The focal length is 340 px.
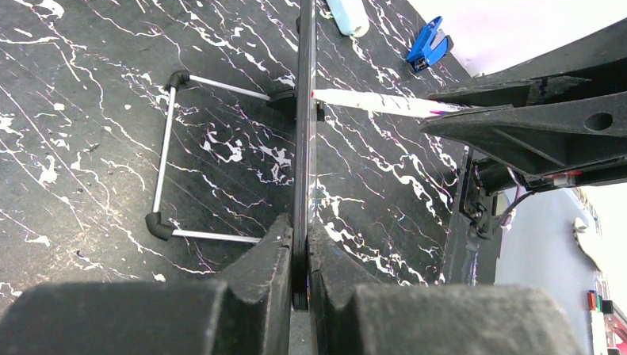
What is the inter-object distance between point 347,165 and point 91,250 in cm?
28.2

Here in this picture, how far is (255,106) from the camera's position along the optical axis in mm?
366

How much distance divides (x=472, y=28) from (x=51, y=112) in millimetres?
736

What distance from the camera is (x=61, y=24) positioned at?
0.274 m

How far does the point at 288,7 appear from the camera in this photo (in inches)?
17.79

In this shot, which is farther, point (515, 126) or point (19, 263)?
point (19, 263)

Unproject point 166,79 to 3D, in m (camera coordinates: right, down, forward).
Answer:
(-0.137, -0.091, 0.314)

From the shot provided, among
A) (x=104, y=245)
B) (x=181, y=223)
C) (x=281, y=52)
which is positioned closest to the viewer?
(x=104, y=245)

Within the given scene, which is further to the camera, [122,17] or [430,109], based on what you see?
[122,17]

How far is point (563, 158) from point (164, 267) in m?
0.278

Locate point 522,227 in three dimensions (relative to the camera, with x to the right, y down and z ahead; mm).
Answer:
(404, 97, 664)

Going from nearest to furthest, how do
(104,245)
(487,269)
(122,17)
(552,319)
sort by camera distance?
1. (552,319)
2. (104,245)
3. (122,17)
4. (487,269)

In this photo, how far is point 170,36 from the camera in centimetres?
33.0

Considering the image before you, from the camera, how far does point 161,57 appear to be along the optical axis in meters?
0.318

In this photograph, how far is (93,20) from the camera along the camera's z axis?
0.291 metres

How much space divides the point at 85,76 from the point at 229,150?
0.434 ft

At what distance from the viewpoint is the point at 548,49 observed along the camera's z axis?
0.685 metres

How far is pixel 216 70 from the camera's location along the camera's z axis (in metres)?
0.351

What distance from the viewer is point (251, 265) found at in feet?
0.283

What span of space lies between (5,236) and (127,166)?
89 millimetres

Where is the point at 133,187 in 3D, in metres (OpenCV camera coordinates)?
(-0.144, 0.008, 0.268)

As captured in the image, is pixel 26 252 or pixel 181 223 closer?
pixel 26 252

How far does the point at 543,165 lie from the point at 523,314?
206 millimetres
